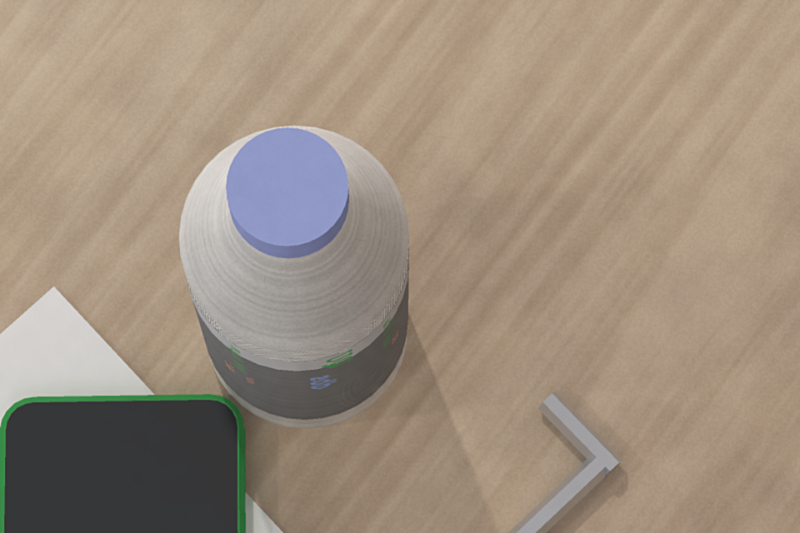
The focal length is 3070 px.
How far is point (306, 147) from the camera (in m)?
0.752
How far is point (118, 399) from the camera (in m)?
0.898
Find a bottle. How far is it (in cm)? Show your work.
Location: (299, 274)
Opposite edges: (186, 277), (408, 277)
Apparent span = 408 - 186 = 222 px
Actual span ≈ 5.9 cm
Distance = focal length · actual span / apparent span = 3070 · 5.9 / 222 = 81.6 cm
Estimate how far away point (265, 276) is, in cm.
77.2
